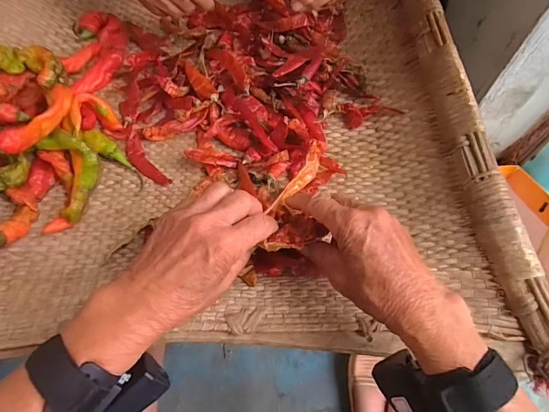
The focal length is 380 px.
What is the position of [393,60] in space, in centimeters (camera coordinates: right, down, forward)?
(15.7, -19.0, 48.5)

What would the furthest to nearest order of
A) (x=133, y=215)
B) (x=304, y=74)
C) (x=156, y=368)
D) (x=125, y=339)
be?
(x=304, y=74)
(x=133, y=215)
(x=156, y=368)
(x=125, y=339)

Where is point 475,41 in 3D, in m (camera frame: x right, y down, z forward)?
(0.397, -0.323, 0.720)

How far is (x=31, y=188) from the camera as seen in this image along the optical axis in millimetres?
403

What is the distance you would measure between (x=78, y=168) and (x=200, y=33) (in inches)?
10.24

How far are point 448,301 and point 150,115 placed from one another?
1.288ft

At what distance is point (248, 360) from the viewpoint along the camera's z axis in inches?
27.45

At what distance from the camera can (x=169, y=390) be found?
683 mm

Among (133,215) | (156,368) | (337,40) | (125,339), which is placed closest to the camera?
(125,339)

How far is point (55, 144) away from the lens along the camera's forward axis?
0.418m

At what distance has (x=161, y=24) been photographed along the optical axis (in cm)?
56.5

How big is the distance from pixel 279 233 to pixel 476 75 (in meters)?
0.628

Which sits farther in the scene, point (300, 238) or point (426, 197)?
point (426, 197)

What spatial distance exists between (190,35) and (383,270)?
438mm

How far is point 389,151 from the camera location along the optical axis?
446 mm

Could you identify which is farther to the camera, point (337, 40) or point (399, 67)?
point (337, 40)

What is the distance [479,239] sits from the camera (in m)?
0.360

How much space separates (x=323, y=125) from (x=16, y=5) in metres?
0.409

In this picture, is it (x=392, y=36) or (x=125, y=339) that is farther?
(x=392, y=36)

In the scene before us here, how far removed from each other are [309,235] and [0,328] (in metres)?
0.262

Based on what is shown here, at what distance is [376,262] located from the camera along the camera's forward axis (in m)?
0.262

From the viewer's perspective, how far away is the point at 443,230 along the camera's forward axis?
382 millimetres

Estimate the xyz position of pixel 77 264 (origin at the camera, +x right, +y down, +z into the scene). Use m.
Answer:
(-0.188, 0.056, 0.372)
